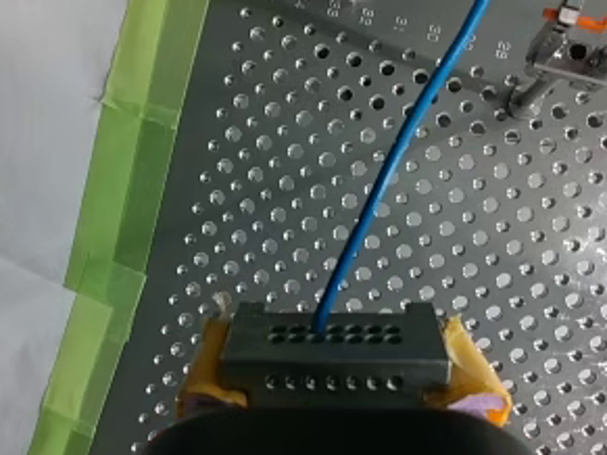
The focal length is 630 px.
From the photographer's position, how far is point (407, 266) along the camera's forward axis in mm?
371

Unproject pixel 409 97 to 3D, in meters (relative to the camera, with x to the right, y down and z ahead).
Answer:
(0.062, -0.076, 0.367)

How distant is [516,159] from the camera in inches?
14.10

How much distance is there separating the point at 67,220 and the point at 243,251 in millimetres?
116

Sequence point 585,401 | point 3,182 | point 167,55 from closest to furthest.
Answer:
point 585,401, point 167,55, point 3,182

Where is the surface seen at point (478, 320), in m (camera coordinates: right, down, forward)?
(0.103, 0.055, 0.366)

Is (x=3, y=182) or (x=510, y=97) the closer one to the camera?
(x=510, y=97)

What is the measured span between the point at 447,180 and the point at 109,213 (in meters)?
0.211

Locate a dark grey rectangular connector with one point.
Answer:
(336, 349)

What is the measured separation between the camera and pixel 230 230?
389mm

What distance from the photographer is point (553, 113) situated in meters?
0.357

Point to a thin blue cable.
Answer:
(393, 172)

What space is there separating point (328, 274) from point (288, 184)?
0.060m

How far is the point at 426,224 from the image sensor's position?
0.368 m

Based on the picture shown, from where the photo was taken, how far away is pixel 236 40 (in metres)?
0.383

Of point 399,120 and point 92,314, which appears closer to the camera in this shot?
point 399,120

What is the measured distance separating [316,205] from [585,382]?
189mm

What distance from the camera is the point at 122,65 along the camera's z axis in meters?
0.397

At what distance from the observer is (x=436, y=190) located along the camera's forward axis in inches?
14.43

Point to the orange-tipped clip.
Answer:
(589, 46)
